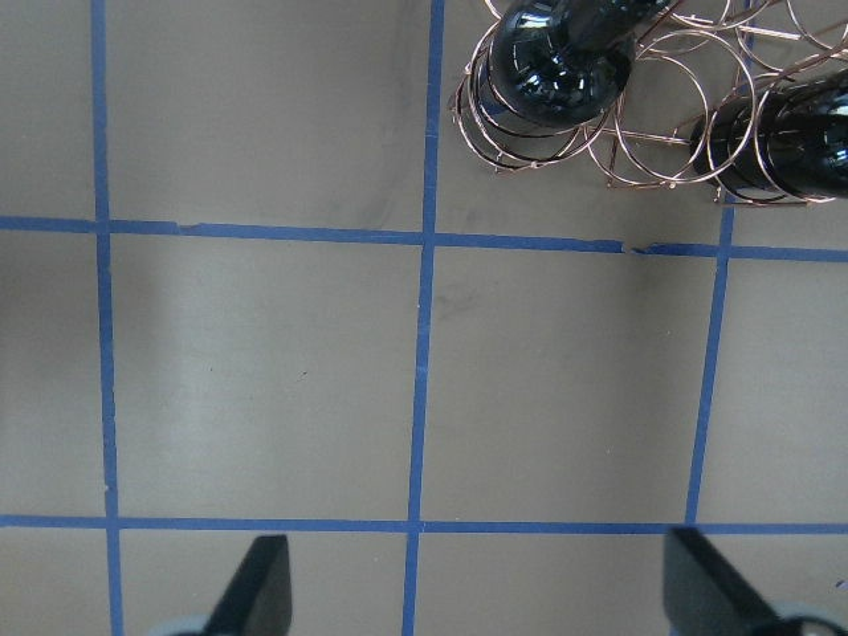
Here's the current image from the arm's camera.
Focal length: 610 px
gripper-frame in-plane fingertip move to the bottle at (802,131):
Right by 7.6 in, up by 5.7 in
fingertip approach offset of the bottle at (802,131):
7.4 in
